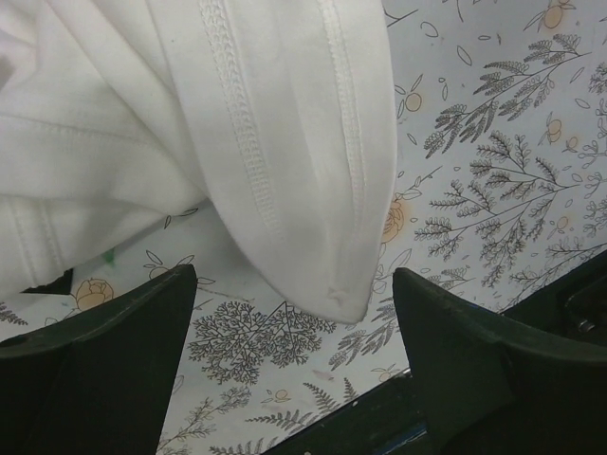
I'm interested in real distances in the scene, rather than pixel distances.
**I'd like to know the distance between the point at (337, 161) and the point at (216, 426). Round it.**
A straight line from the point at (337, 161) to the point at (216, 426) would be 7 inches long.

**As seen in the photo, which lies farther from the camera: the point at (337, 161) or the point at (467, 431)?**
Of the point at (337, 161) and the point at (467, 431), the one sitting further away is the point at (337, 161).

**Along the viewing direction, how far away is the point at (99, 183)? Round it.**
The point at (99, 183) is at a depth of 5 inches.

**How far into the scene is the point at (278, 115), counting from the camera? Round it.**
The point at (278, 115) appears at a camera distance of 5 inches.

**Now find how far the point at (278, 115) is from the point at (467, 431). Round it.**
The actual distance between the point at (467, 431) and the point at (278, 115) is close to 4 inches.

